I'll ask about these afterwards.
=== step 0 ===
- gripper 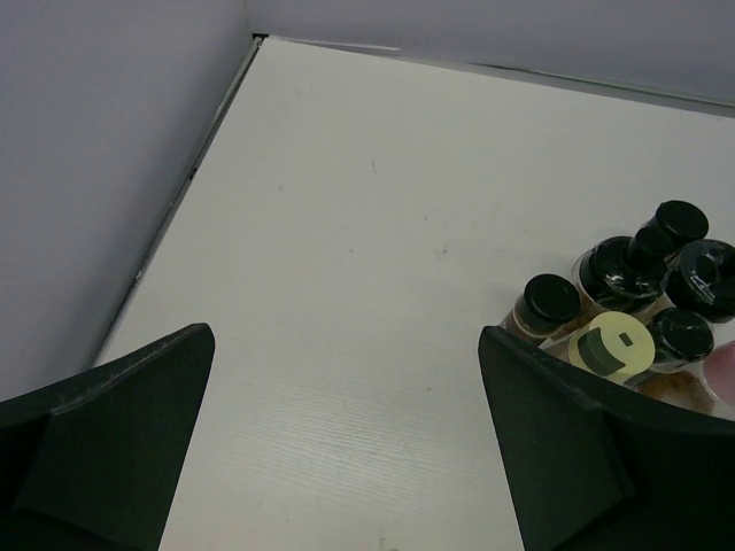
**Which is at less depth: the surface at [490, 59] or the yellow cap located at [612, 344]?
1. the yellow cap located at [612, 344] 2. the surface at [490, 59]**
1. the yellow cap located at [612, 344]

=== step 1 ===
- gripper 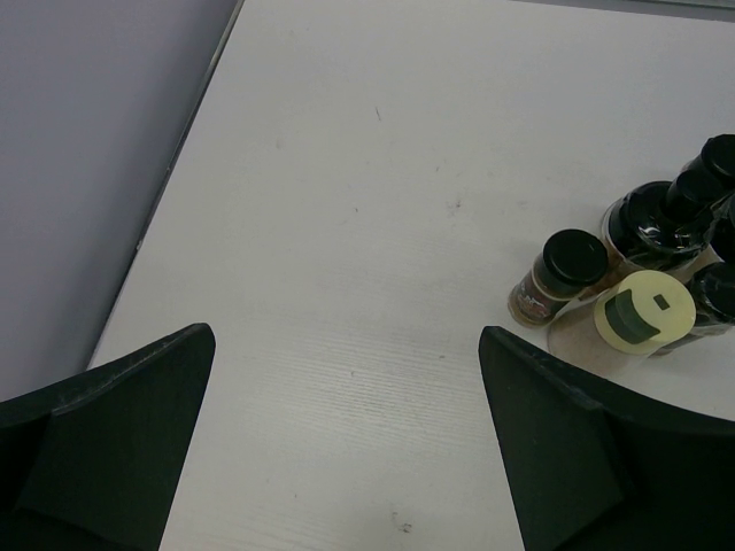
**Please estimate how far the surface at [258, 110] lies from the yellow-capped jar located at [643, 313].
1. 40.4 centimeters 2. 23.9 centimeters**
1. 40.4 centimeters

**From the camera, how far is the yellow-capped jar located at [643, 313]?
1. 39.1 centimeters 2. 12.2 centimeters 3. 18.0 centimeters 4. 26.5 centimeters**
4. 26.5 centimeters

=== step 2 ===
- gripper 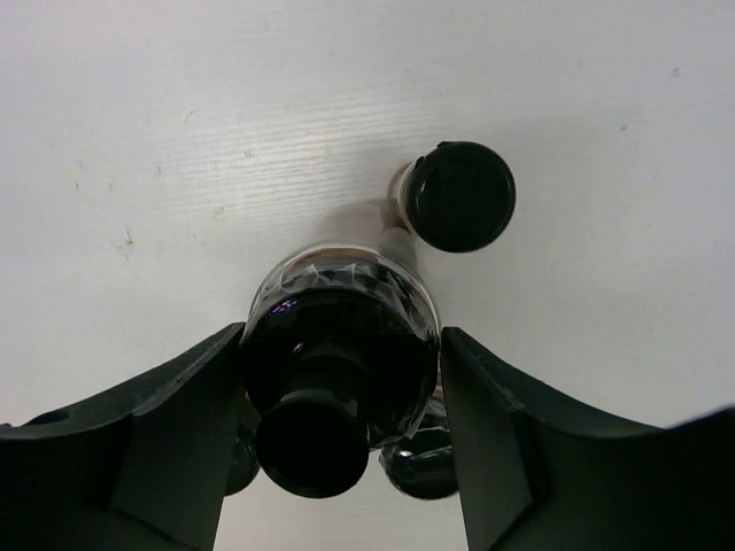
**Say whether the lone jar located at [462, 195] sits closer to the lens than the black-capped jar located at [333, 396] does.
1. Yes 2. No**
2. No

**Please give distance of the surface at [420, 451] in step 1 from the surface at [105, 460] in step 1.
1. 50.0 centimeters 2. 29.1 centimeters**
2. 29.1 centimeters

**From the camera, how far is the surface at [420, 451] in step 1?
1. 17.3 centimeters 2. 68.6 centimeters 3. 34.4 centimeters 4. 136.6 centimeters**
3. 34.4 centimeters

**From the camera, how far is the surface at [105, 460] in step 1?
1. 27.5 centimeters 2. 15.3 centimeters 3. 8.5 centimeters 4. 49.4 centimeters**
3. 8.5 centimeters

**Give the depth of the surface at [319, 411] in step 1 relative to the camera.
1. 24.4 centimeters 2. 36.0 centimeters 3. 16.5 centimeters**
2. 36.0 centimeters

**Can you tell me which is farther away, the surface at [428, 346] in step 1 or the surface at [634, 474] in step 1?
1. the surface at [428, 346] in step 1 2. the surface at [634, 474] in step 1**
1. the surface at [428, 346] in step 1

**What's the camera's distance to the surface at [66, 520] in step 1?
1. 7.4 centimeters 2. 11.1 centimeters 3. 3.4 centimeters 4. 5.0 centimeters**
1. 7.4 centimeters

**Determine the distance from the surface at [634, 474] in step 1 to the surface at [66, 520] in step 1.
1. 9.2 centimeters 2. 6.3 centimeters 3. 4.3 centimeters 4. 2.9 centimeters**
1. 9.2 centimeters

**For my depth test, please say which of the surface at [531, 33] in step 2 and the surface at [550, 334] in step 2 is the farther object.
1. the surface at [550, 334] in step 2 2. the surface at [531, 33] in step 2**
1. the surface at [550, 334] in step 2

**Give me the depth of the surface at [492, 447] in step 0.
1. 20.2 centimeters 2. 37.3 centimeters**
2. 37.3 centimeters

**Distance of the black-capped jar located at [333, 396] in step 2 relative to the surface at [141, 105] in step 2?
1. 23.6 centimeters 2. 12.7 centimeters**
1. 23.6 centimeters

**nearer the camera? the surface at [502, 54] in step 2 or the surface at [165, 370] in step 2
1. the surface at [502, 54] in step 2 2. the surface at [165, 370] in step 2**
2. the surface at [165, 370] in step 2

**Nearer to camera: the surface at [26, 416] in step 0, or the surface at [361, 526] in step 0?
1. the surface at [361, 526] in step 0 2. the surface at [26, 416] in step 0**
2. the surface at [26, 416] in step 0

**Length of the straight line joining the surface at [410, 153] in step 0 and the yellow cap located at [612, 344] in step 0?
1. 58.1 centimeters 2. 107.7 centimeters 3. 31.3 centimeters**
3. 31.3 centimeters

